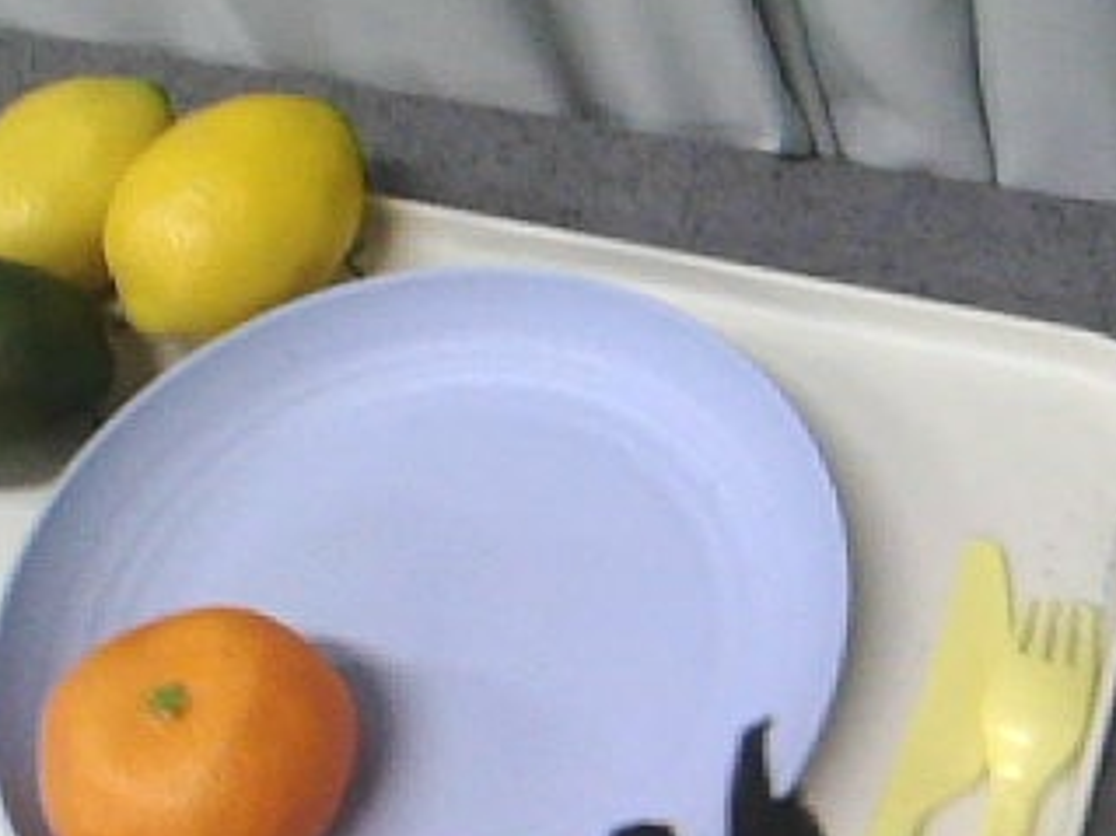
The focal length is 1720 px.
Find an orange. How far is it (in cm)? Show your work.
Position in the image: (201, 736)
Opposite edges: (40, 755), (355, 755)
Size in the image = 355 - 40 = 315 px
True size ~ 7.1 cm
Depth = focal length * true size / size in the image = 1720 * 7.1 / 315 = 38.8 cm
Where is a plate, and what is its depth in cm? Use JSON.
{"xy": [523, 491], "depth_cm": 49.0}
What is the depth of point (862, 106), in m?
0.531
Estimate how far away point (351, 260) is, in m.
0.541
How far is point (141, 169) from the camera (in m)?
0.493
